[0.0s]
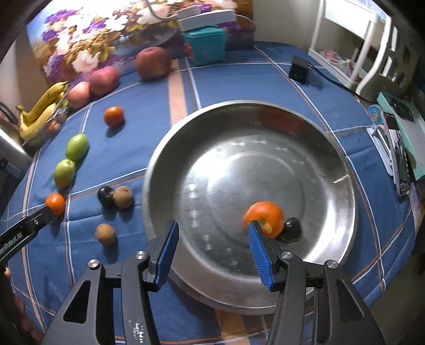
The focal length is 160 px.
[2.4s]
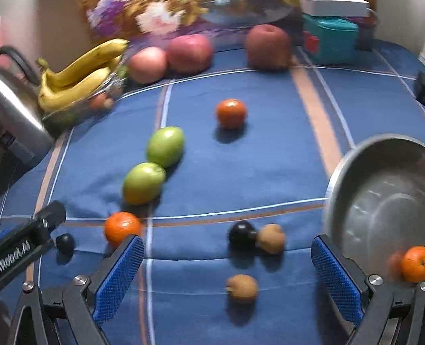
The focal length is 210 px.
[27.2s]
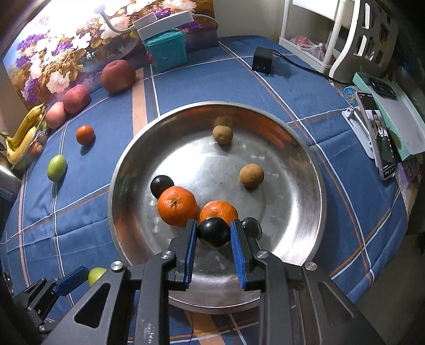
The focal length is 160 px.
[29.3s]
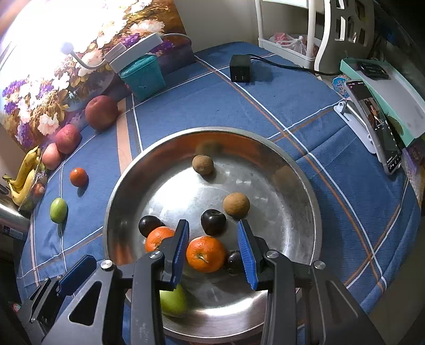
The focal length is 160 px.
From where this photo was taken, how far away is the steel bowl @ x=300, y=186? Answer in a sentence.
Measured from the camera, the steel bowl @ x=300, y=186 is 5.5 inches away.
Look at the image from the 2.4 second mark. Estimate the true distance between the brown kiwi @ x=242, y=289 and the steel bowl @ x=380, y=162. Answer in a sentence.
The estimated distance from the steel bowl @ x=380, y=162 to the brown kiwi @ x=242, y=289 is 7.5 inches.
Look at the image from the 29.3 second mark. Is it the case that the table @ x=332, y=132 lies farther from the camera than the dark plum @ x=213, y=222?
Yes
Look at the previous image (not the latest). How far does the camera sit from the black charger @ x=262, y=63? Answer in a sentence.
The distance from the camera to the black charger @ x=262, y=63 comes out to 9.5 inches.
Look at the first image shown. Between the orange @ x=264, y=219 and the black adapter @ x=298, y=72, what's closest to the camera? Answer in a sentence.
Between the orange @ x=264, y=219 and the black adapter @ x=298, y=72, the one more in the foreground is the orange.
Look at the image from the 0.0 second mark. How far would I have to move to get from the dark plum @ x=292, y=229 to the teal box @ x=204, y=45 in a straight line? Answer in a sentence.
The dark plum @ x=292, y=229 and the teal box @ x=204, y=45 are 13.6 inches apart.
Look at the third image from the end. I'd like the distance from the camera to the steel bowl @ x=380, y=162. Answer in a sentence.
The range from the camera to the steel bowl @ x=380, y=162 is 6.8 inches.
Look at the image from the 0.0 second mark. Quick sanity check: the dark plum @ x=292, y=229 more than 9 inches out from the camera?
No
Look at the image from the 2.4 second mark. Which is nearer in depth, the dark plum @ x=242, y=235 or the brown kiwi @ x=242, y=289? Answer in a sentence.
Of the dark plum @ x=242, y=235 and the brown kiwi @ x=242, y=289, the shallower in depth is the brown kiwi.
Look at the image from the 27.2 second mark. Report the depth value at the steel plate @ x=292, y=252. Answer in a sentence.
Along the camera's viewing axis, the steel plate @ x=292, y=252 is 5.4 inches out.
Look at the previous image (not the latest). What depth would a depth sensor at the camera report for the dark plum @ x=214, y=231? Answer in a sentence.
Looking through the camera, the dark plum @ x=214, y=231 is about 4.3 inches away.
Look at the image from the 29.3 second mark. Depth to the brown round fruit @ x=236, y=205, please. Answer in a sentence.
The picture puts the brown round fruit @ x=236, y=205 at a depth of 6.0 inches.
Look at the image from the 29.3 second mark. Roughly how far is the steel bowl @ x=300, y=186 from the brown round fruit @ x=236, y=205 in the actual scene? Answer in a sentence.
The 3D distance between the steel bowl @ x=300, y=186 and the brown round fruit @ x=236, y=205 comes to 2.6 inches.
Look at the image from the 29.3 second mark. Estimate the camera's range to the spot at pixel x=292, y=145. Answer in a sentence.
By my estimate, the spot at pixel x=292, y=145 is 7.5 inches from the camera.
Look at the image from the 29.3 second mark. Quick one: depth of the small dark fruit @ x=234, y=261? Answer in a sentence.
The distance between the lens and the small dark fruit @ x=234, y=261 is 5.2 inches.
